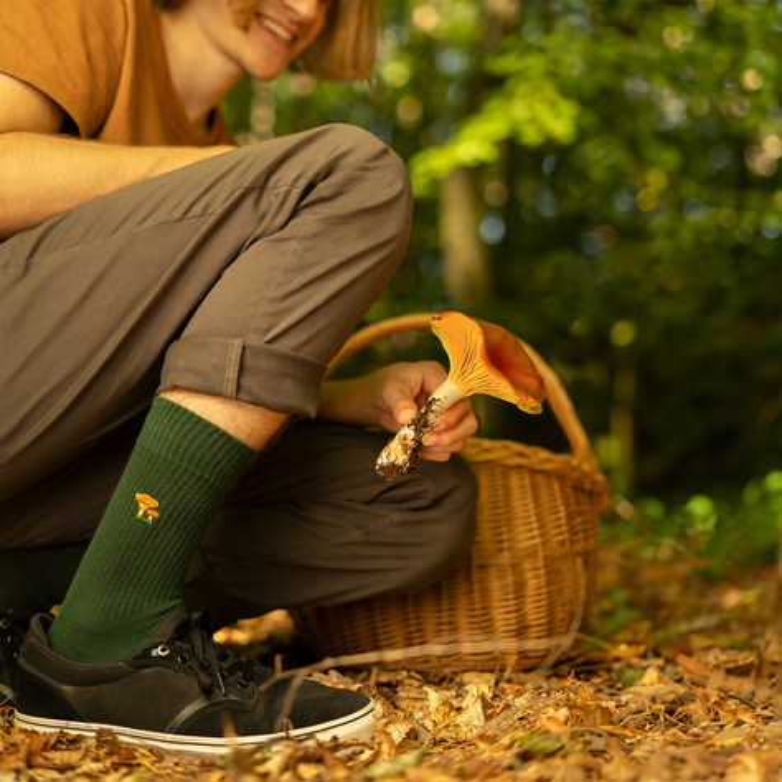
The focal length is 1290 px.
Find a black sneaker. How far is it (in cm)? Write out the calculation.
Position in the image: (179, 697)
Endpoints: (17, 680), (370, 713)
Apparent size = √((370 − 17)² + (713 − 680)²) = 355 px
Actual size ≈ 27.3 cm
Distance from the camera = focal length × actual size / apparent size = 1290 × 27.3 / 355 = 99.2 cm
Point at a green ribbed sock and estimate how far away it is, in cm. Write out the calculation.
Position in the image: (149, 537)
Endpoints: (80, 662), (205, 421)
Apparent size = √((205 − 80)² + (662 − 421)²) = 271 px
Actual size ≈ 21.1 cm
Distance from the camera = focal length × actual size / apparent size = 1290 × 21.1 / 271 = 100.4 cm
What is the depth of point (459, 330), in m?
1.096
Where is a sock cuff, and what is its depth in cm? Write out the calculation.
Position in the image: (195, 442)
Endpoints: (147, 418), (244, 471)
Apparent size = √((244 − 147)² + (471 − 418)²) = 111 px
Actual size ≈ 8.5 cm
Distance from the camera = focal length × actual size / apparent size = 1290 × 8.5 / 111 = 98.8 cm
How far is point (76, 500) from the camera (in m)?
1.216
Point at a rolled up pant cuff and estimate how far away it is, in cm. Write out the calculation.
Position in the image: (246, 373)
Endpoints: (165, 358), (319, 386)
Apparent size = √((319 − 165)² + (386 − 358)²) = 157 px
Actual size ≈ 12.0 cm
Distance from the camera = focal length × actual size / apparent size = 1290 × 12.0 / 157 = 98.6 cm
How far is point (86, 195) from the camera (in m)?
1.108
